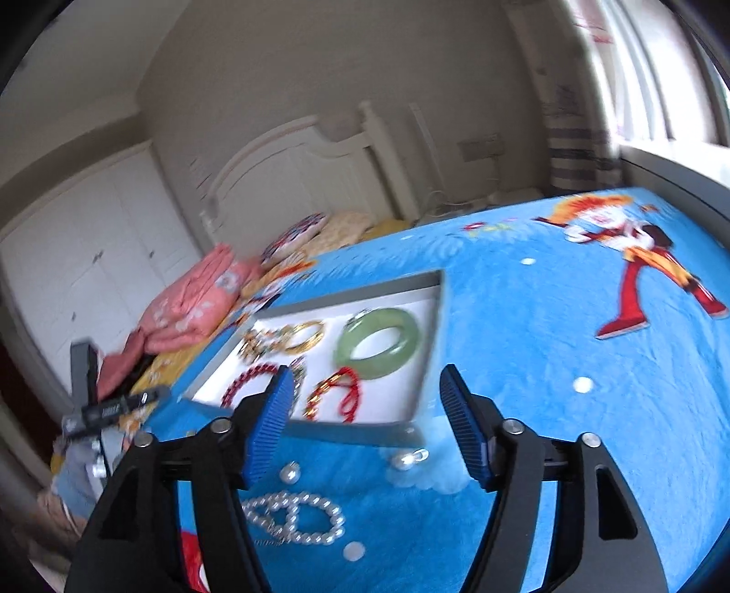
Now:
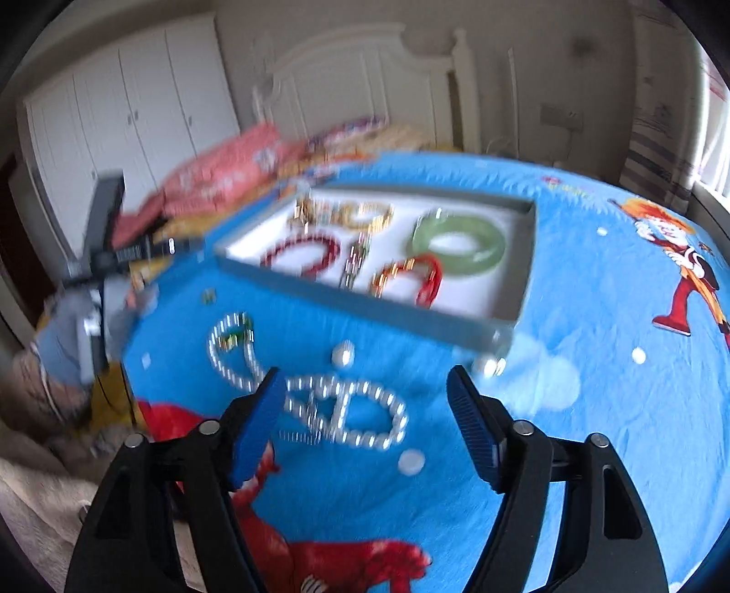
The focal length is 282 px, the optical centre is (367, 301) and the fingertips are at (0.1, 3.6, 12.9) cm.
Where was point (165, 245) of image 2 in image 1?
[140, 399]
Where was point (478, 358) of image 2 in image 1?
[397, 454]
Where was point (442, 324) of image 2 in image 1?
[366, 431]
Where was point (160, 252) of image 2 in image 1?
[137, 405]
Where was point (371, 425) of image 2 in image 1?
[316, 527]
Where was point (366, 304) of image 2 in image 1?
[305, 426]
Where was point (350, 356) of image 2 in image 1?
[296, 474]
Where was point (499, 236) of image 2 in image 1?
[412, 321]
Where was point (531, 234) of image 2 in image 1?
[441, 307]
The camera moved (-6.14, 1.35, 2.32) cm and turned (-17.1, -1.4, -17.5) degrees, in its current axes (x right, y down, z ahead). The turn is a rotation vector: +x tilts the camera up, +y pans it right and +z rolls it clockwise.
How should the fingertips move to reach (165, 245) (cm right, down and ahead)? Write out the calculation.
In image 1: (140, 399)
Lens distortion: too large to triangulate
Estimated depth ≈ 21.0 cm
Right of the camera ≈ -18.9 cm
Down from the camera ≈ -5.3 cm
Offset = (right, down, depth) − fingertips = (-18.9, -5.3, 21.0) − (0.1, 3.6, 12.9) = (-19.0, -8.9, 8.1) cm
Is that point where the fingertips would close? no
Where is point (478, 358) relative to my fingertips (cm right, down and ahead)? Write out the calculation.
In image 1: (397, 454)
Lens distortion: too large to triangulate
Estimated depth ≈ 14.8 cm
Right of the camera ≈ 6.3 cm
Down from the camera ≈ 3.2 cm
Offset = (right, down, depth) − fingertips = (6.3, 3.2, 14.8) − (0.1, 3.6, 12.9) = (6.2, -0.4, 1.9) cm
Is that point where the fingertips would close? no
